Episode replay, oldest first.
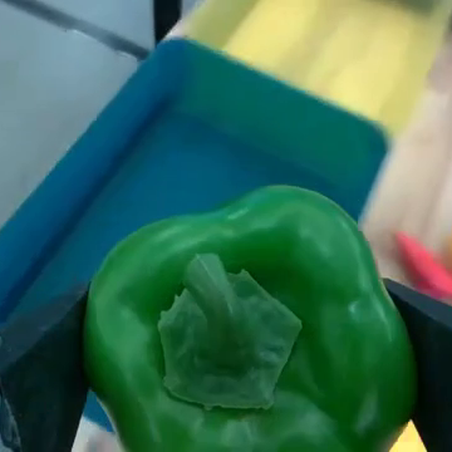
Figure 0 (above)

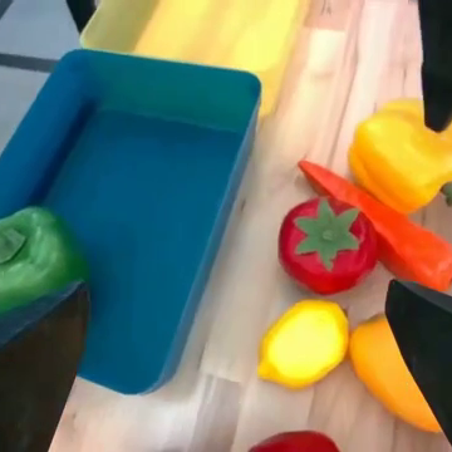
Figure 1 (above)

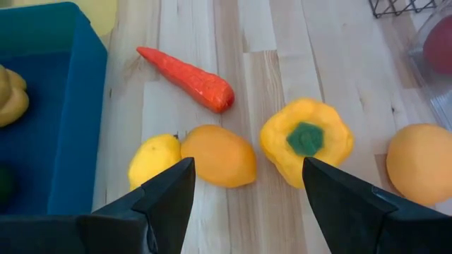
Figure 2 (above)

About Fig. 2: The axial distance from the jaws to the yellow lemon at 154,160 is 100mm.
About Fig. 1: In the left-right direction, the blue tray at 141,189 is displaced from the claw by 66mm to the left.
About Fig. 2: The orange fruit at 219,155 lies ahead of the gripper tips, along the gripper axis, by 92mm.
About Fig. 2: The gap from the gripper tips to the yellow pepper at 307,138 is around 93mm.
